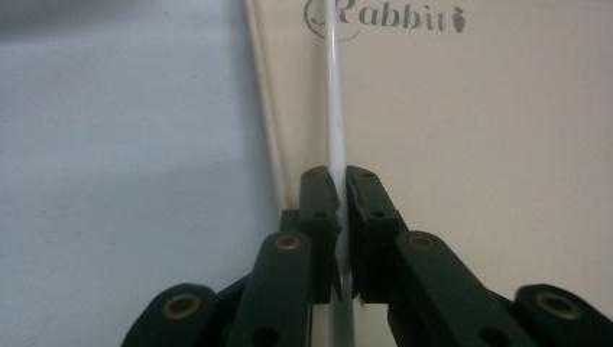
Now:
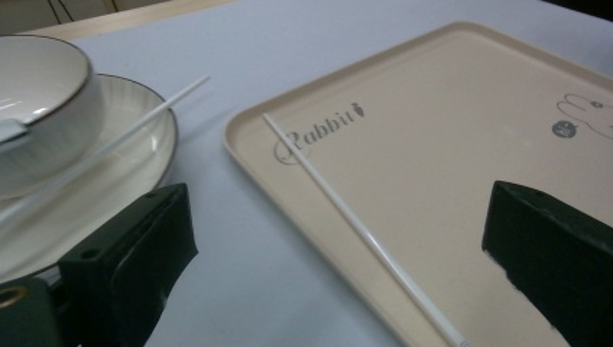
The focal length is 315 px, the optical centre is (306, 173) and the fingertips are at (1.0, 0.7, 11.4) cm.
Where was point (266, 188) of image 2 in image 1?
[258, 44]
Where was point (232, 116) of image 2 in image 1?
out of view
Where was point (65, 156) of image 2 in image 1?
out of view
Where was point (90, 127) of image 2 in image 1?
out of view
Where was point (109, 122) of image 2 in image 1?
out of view
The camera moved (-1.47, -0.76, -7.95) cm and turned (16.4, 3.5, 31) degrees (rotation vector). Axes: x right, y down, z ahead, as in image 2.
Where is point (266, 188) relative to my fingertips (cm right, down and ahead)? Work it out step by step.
Match in image 1: (258, 44)
Lens distortion: small
With the camera's turn undone = (258, 44) rotated by (-16.4, -3.5, -31) degrees = (208, 181)
Parallax in x = 208 − 266 = -58 px
Pixels from centre = 208 − 306 = -98 px
Depth = (focal length × move right − pixels from centre × move ahead) ÷ parallax = (315 × (-1.47) − (-98) × (-7.95)) ÷ (-58) = (-463.05 − 779.1) ÷ (-58) = -1242.15 ÷ (-58) = 21.4 cm
Right of the camera = (x − centre x) × depth ÷ focal length = (266 − 306) × 21.4 ÷ 315 = -2.7 cm
Down from the camera = (y − centre y) × depth ÷ focal length = (188 − 173) × 21.4 ÷ 315 = 1.0 cm
From the fingertips = (right, down, depth) − fingertips = (-2.7, 1.0, 21.4) − (1.0, 0.7, 11.4) = (-3.7, 0.3, 10.0) cm
Between the fingers? no
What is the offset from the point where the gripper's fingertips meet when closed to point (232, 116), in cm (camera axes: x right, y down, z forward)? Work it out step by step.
Match in image 1: out of view, so can't triangulate
Depth by eye ≈ 25.5 cm
Right of the camera = (x − centre x) × depth ÷ focal length = (232 − 306) × 25.5 ÷ 315 = -6.0 cm
Down from the camera = (y − centre y) × depth ÷ focal length = (116 − 173) × 25.5 ÷ 315 = -4.6 cm
From the fingertips = (right, down, depth) − fingertips = (-6.0, -4.6, 25.5) − (1.0, 0.7, 11.4) = (-7.0, -5.3, 14.1) cm
Between the fingers? no
